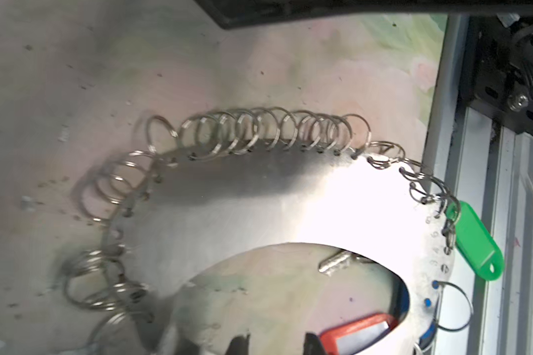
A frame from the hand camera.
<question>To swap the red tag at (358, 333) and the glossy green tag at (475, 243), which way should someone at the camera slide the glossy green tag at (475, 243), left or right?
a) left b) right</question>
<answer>a)</answer>
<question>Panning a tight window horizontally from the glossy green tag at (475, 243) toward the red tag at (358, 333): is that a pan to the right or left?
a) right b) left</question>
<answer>b)</answer>
